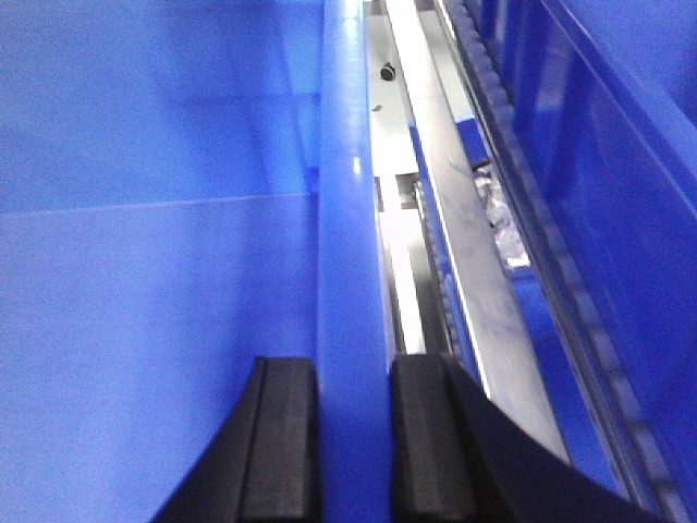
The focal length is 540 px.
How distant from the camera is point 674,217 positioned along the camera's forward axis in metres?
0.234

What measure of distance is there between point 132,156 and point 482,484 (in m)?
0.294

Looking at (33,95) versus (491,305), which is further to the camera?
(491,305)

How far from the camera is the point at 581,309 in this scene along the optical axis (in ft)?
1.256

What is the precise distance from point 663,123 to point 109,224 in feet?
1.028

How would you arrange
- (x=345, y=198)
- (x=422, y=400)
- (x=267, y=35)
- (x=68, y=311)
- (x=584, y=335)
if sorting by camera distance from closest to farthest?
(x=422, y=400)
(x=345, y=198)
(x=267, y=35)
(x=68, y=311)
(x=584, y=335)

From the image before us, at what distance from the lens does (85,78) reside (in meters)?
0.273

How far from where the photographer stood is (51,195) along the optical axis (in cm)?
34.8

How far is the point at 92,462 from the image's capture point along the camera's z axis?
0.252 metres

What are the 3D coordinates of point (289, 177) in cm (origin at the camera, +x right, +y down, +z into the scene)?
(-3.7, -4.3, 34.2)

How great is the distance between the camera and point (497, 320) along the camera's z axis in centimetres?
34.3

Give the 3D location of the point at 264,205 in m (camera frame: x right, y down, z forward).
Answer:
(-0.054, -0.025, 0.353)

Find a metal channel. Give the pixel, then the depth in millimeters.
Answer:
(479, 294), 359 millimeters

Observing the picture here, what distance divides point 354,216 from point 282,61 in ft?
0.515

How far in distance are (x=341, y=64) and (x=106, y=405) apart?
203mm

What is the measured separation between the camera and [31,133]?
308mm

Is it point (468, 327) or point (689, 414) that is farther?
point (468, 327)

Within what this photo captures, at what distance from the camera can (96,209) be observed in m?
0.358
